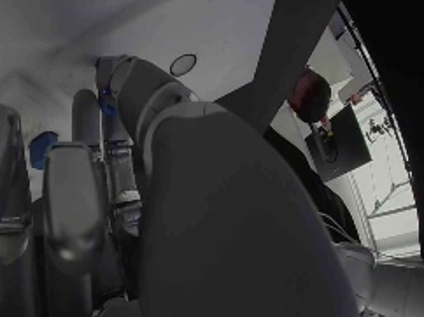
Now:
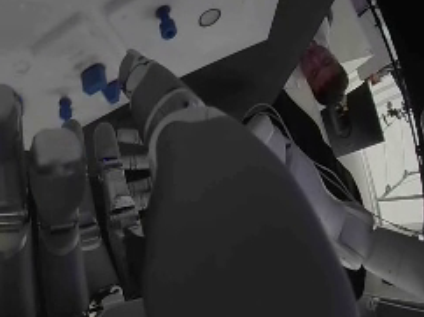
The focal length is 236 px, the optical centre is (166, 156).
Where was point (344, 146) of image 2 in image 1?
[331, 170]
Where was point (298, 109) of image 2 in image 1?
[285, 141]
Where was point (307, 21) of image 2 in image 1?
[296, 56]
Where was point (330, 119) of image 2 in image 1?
[315, 146]
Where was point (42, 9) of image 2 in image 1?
out of view
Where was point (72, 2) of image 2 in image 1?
out of view
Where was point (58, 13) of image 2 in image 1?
out of view
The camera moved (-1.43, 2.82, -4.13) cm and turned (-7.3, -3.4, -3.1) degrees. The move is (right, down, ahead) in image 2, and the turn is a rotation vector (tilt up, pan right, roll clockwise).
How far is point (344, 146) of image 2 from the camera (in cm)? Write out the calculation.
Same point in image 1: (331, 170)
Lens distortion: too large to triangulate
Estimated depth ≈ 152.7 cm
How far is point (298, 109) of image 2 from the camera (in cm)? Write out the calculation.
Same point in image 1: (285, 141)
Lens distortion: too large to triangulate
Estimated depth ≈ 126.1 cm
